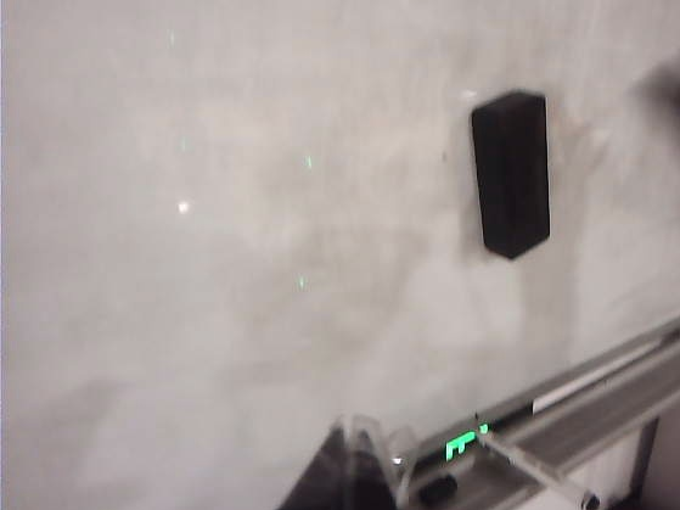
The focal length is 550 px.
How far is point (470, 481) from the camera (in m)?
0.509
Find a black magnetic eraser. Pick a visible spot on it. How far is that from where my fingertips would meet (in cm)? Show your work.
Where the fingertips would meet: pixel (345, 446), depth ≈ 9.5 cm
Black magnetic eraser: pixel (511, 174), depth ≈ 41.2 cm
Ahead = object depth − fingertip depth = 41.2 − 9.5 = 31.7 cm
Right of the fingertips ≈ 9.3 cm
Down from the fingertips ≈ -7.6 cm
Total distance = √(ahead² + right² + down²) = √(31.7² + 9.3² + (-7.6)²) = 33.9 cm
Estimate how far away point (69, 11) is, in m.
0.244
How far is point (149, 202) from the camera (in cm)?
29.3
